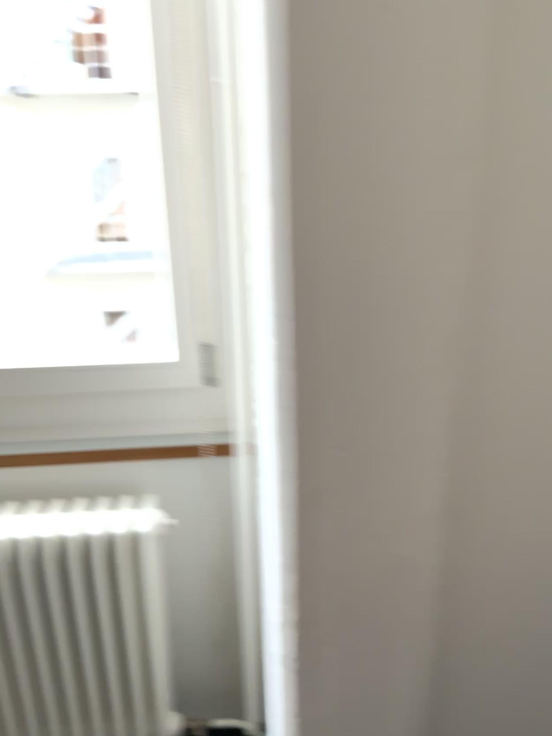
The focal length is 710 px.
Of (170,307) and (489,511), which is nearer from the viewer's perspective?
(489,511)

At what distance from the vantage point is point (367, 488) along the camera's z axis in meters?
0.90

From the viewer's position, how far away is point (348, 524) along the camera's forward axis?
92cm

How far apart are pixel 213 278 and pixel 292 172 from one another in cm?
60

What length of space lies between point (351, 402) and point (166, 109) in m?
0.71

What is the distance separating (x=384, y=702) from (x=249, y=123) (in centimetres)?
95

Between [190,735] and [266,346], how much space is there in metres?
1.13

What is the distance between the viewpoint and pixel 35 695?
1.51 meters

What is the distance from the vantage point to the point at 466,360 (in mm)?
862

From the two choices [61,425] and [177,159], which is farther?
[61,425]

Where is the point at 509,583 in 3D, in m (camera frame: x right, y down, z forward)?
(0.33, 0.30, 1.00)

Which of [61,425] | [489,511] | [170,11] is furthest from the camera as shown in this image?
[61,425]

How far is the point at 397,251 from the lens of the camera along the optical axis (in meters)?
0.79

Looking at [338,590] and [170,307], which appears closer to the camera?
[338,590]

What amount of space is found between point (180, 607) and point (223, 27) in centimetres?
121

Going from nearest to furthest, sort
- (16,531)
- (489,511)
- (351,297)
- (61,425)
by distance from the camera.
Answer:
(351,297) → (489,511) → (16,531) → (61,425)

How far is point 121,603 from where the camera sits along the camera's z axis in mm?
1430

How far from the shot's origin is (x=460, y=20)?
2.33ft

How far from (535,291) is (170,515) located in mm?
964

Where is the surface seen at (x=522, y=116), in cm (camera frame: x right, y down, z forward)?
(27, -28, 77)

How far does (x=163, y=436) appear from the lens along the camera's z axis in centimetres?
148

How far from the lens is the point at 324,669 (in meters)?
1.01

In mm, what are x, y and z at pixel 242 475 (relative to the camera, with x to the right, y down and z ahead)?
(-62, 202, 1335)
